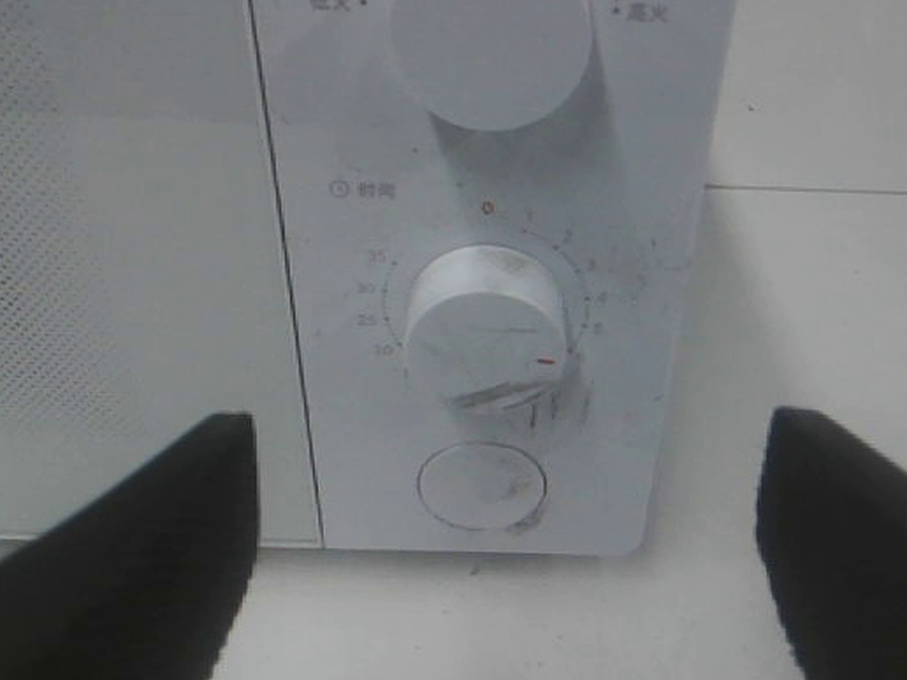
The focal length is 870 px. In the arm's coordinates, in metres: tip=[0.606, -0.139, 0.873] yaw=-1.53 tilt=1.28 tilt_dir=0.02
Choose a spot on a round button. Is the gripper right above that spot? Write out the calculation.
Round button: at (484, 487)
Spot straight below the gripper: below the image
Error right in the image ~ 0.004 m
Error up in the image ~ 0.077 m
Image right, in the arm's axes = (cos(yaw), sin(yaw)) = (cos(-1.53), sin(-1.53)) = (0.041, -0.999)
Image up, in the arm's axes = (-sin(yaw), cos(yaw)) = (0.999, 0.041)
Move = error right * image right + error up * image up = 0.004 * (0.041, -0.999) + 0.077 * (0.999, 0.041) = (0.077, -0.001) m
Target = tip + move = (0.606, -0.139) + (0.077, -0.001) = (0.683, -0.140) m
Length of the move = sqrt(0.077**2 + (-0.001)**2) = 0.077 m
Lined up (within 0.02 m)? 0.077 >= 0.02, so no
